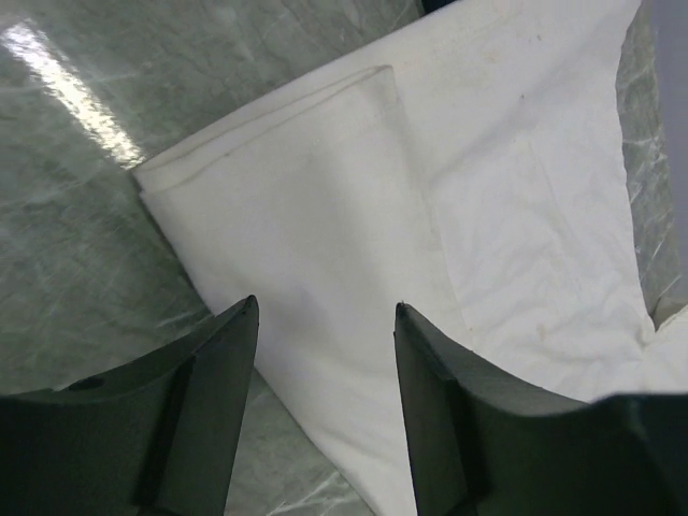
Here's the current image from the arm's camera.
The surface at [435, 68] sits 21.5 cm from the camera.
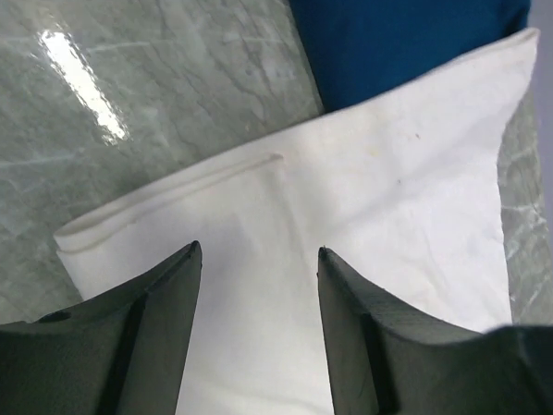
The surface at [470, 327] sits 39.5 cm from the camera.
